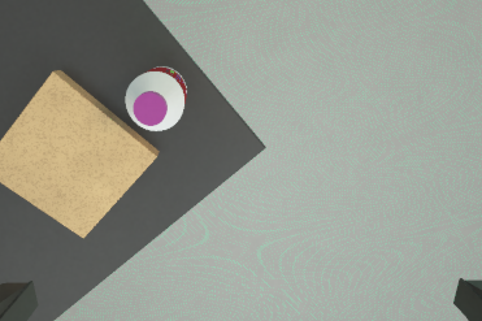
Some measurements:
Prompt: Hey, is the hand aimed at the bottle to within about 3 centimetres?
(A) No
(B) Yes
Response: A

Prompt: If the gripper were to line up with the box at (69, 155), would it shift left or right?
(A) right
(B) left
Response: B

Prompt: How far forward must the end effector still travel before its fingertips draw even with the box?
(A) 8.0 centimetres
(B) 35.1 centimetres
(C) 3.8 centimetres
(D) 16.8 centimetres
Response: B

Prompt: depth of the bottle
(A) 31.4 centimetres
(B) 49.1 centimetres
Response: A

